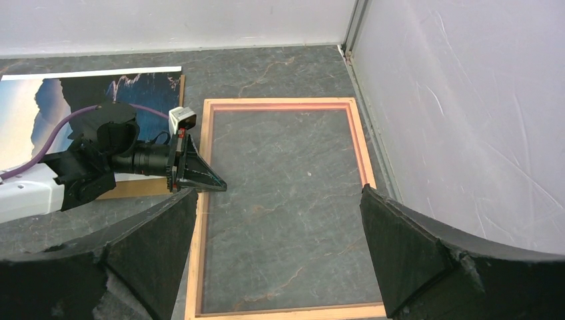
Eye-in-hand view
- Quick one: depth of the point at [163, 219]? Give it in cm.
= 10.6
- quick q: the point at [88, 227] under 80cm from the cam? True or false?
= true
- Nearer to camera: the point at [250, 47], or the point at [508, 167]?
= point at [508, 167]
- How far is the point at [231, 107] away from the point at [88, 227]? Give it in cm.
= 35.5
